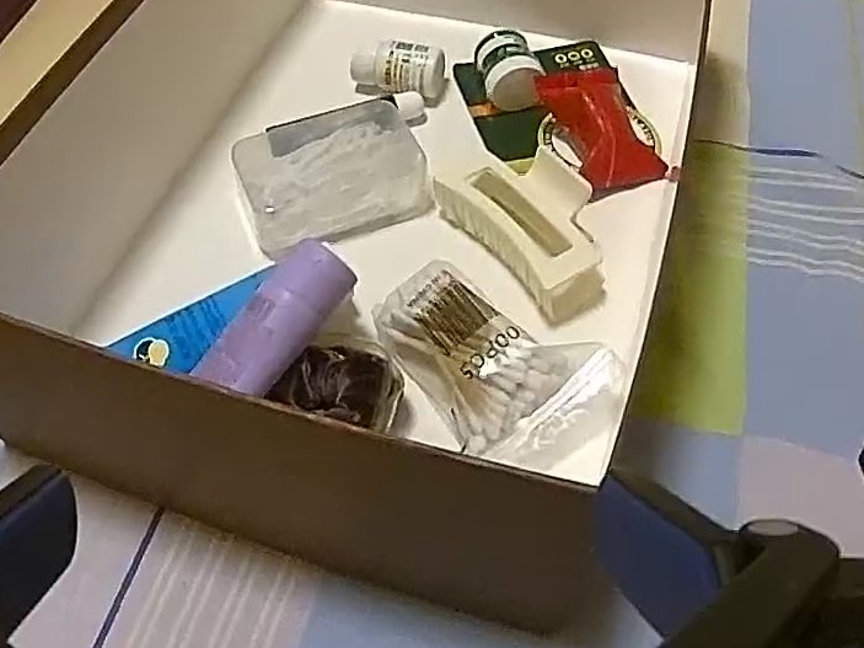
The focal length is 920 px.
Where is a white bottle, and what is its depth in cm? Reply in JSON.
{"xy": [392, 68], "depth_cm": 47.6}
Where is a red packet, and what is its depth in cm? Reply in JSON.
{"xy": [584, 101], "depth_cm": 43.1}
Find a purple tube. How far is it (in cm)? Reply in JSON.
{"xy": [263, 339], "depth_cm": 34.6}
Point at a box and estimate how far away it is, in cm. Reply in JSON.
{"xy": [92, 218], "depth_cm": 40.2}
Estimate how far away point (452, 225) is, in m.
0.429
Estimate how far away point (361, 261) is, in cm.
42.0
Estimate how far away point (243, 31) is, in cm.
49.4
